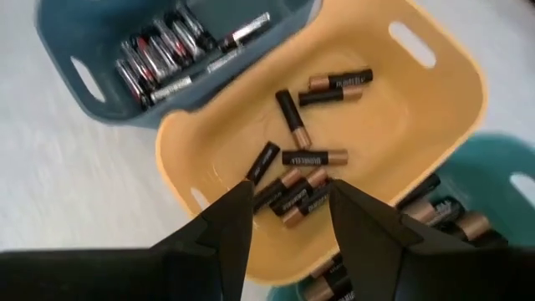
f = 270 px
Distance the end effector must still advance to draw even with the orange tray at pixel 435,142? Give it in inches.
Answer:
~1.6 inches
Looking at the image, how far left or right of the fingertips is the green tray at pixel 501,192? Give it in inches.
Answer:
right: 4.7 inches
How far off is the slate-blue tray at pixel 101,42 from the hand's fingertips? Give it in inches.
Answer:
~7.2 inches
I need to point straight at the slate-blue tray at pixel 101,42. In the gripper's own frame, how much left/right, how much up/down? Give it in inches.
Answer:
left: 5.1 inches and up: 2.4 inches
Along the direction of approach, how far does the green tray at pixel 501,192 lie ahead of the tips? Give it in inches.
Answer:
~1.4 inches
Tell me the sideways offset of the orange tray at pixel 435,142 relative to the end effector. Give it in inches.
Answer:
right: 3.1 inches
